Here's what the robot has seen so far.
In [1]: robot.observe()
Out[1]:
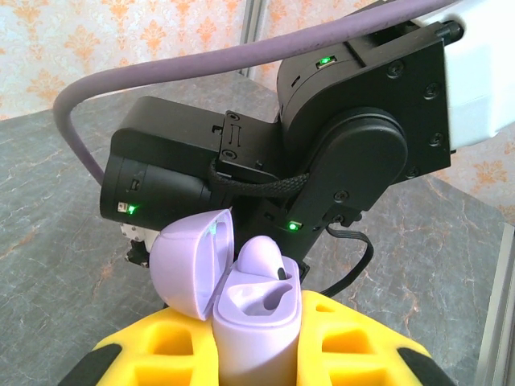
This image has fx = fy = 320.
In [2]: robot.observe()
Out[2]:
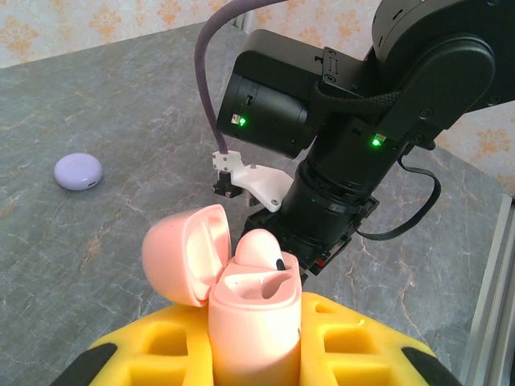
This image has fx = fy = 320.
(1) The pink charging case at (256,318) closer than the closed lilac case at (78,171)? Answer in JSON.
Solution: {"value": true}
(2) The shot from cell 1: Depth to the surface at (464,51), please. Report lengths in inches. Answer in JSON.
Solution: {"value_in": 4.2}
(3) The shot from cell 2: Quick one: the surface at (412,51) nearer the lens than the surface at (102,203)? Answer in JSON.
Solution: {"value": true}
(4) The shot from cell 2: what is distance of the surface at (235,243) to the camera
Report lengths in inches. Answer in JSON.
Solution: {"value_in": 14.1}
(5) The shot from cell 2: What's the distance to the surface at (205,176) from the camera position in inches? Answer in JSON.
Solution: {"value_in": 16.4}
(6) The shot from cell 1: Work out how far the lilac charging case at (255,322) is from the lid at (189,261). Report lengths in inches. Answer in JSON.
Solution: {"value_in": 0.7}
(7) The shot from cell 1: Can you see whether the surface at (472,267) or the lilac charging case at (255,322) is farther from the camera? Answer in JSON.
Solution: {"value": "surface at (472,267)"}
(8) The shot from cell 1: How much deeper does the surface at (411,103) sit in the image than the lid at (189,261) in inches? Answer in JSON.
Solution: {"value_in": 2.0}
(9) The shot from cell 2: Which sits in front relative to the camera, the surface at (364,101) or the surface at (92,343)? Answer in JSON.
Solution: {"value": "surface at (364,101)"}
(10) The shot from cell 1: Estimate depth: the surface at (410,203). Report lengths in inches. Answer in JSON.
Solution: {"value_in": 21.2}
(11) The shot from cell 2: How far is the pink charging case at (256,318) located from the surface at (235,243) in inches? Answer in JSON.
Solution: {"value_in": 11.9}
